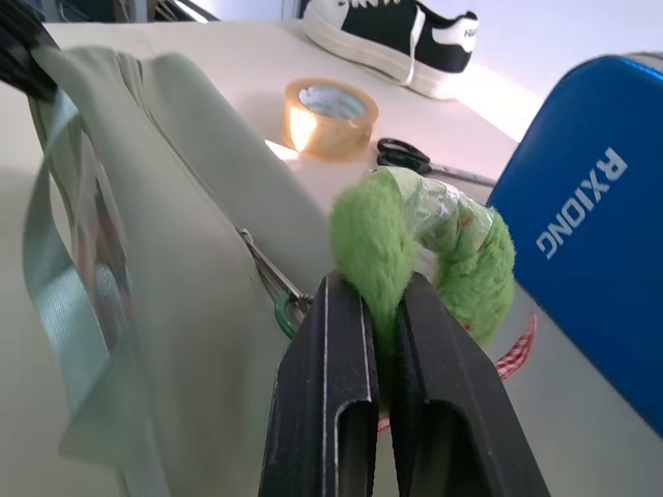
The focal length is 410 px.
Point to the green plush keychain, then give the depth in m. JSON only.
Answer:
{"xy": [440, 250], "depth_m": 0.099}

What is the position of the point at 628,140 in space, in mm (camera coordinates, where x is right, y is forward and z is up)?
(195, 262, 70)

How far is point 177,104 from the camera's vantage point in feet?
0.61

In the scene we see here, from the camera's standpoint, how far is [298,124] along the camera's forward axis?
16.63 inches

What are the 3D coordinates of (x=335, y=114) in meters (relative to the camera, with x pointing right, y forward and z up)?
(0.009, 0.457, 0.150)

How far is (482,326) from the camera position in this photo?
0.335ft

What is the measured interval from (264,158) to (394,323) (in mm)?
112

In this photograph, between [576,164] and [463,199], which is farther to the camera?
[576,164]

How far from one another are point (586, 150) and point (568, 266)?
0.292ft

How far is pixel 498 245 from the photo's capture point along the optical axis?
10.1cm

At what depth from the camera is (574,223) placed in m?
0.30

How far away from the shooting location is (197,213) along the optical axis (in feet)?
0.44

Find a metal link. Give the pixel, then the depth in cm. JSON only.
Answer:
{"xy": [277, 272], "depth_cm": 12.0}

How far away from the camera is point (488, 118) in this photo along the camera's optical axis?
602 millimetres

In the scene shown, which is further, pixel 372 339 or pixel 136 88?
pixel 136 88

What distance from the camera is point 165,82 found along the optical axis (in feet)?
0.63

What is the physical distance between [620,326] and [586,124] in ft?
0.48

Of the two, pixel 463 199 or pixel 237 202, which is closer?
pixel 463 199

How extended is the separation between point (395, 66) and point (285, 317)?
1.852 ft
